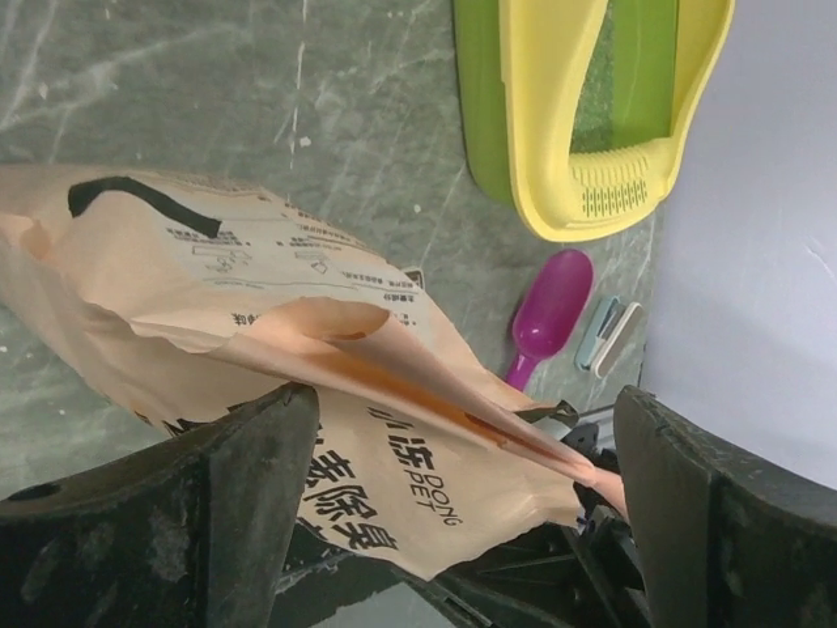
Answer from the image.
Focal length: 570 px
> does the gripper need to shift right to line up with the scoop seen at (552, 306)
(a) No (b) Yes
(b)
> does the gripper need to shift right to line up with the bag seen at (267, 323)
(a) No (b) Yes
(a)
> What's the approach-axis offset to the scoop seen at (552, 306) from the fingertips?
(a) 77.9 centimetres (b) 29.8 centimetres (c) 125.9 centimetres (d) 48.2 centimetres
(b)
